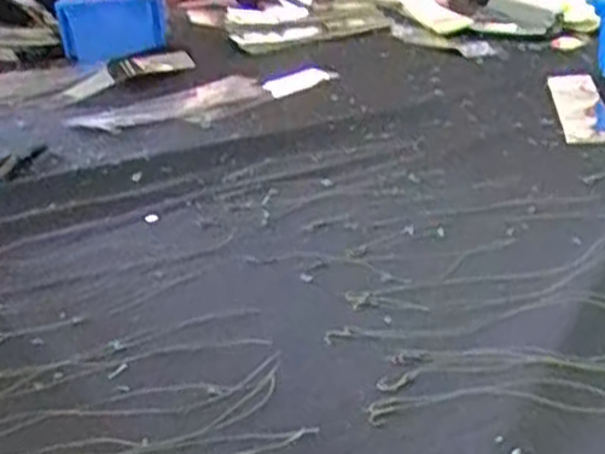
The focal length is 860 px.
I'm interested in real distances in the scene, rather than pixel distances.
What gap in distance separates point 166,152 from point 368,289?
0.951 feet

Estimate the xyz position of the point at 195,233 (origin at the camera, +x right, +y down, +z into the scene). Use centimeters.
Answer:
(-7.1, 0.4, 56.1)

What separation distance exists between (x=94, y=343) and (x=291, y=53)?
2.188ft

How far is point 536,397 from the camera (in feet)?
1.211

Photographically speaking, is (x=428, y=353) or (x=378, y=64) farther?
(x=378, y=64)

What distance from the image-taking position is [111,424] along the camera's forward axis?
37.5 centimetres

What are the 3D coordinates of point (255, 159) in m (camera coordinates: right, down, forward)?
(-0.037, -0.053, 0.681)

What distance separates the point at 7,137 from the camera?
800 millimetres

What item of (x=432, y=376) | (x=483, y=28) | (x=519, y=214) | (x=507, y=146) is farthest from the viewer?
(x=483, y=28)

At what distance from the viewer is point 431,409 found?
0.371 meters

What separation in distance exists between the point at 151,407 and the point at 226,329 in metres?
0.070

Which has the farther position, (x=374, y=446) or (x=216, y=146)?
(x=216, y=146)

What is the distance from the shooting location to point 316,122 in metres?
0.763

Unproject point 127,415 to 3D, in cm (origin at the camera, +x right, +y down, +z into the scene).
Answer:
(-7.8, 8.4, 38.1)

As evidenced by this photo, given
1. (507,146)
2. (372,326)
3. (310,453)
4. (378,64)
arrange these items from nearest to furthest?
(310,453) < (372,326) < (507,146) < (378,64)

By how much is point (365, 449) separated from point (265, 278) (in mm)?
159

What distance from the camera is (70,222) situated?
59.2 cm

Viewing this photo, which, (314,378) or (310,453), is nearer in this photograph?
(310,453)

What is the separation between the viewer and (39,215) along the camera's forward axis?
0.606 m

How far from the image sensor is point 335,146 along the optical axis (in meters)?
0.690

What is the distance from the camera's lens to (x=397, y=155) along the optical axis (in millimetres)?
666

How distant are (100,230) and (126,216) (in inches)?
0.85

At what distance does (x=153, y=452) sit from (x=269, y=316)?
0.115 meters
